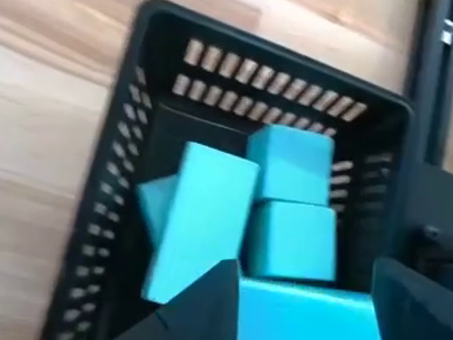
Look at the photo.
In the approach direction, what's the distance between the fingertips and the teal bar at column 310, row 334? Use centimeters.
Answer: approximately 1.8 centimeters
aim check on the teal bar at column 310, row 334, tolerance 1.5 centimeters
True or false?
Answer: false
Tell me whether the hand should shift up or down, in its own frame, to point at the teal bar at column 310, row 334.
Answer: down
